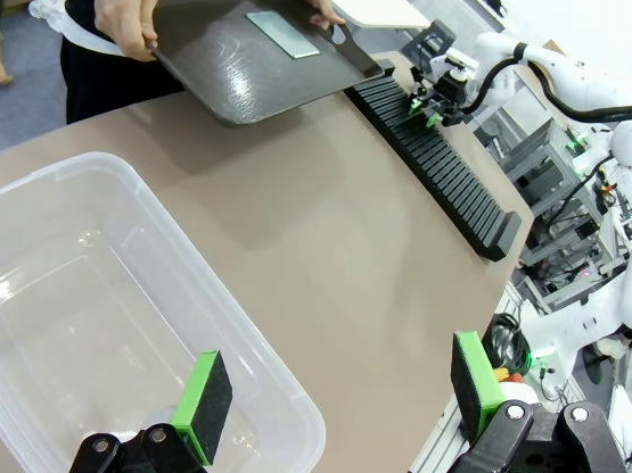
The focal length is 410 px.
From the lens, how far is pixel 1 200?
26.3 cm

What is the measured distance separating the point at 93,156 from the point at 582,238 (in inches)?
106.35

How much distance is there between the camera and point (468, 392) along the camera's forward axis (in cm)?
10.9

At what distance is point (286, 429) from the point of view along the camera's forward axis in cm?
34.6

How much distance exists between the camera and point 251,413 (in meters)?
0.381

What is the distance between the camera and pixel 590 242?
2.337 m

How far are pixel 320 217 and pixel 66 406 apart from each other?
409mm

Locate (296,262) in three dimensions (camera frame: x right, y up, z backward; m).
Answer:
(-0.024, -0.033, -0.524)

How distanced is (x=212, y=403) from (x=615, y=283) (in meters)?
1.006

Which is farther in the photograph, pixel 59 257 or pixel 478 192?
pixel 478 192

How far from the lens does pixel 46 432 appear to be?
0.277 m

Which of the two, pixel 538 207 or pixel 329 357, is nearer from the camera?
pixel 329 357

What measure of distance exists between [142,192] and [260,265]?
0.191 meters

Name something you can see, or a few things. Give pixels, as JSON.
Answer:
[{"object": "clear box", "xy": [49, 299]}]

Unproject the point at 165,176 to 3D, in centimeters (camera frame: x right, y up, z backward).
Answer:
(-18.3, 7.3, -47.9)

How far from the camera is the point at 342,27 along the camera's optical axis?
27.20 inches

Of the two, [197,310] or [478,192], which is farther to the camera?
[478,192]

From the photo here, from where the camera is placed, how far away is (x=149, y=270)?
1.245ft
